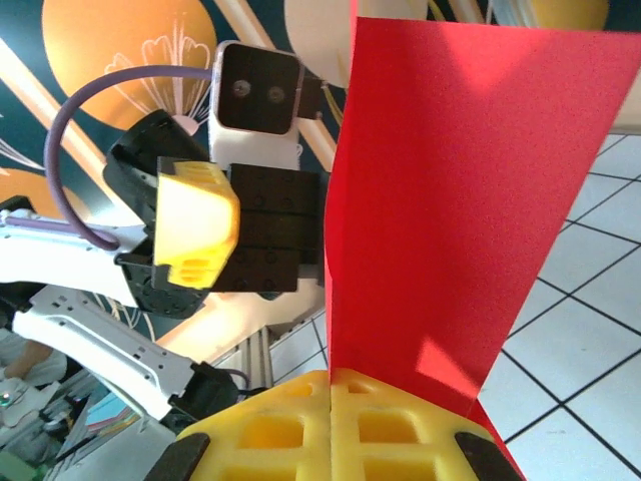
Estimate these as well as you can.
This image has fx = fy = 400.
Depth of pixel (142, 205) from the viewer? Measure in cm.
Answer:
27.7 cm
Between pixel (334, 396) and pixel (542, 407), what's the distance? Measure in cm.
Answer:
37.6 cm
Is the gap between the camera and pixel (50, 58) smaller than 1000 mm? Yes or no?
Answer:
yes
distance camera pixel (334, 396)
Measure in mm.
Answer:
75 mm
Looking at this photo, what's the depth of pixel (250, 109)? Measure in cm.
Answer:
20.9 cm
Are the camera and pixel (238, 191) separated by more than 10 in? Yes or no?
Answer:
no
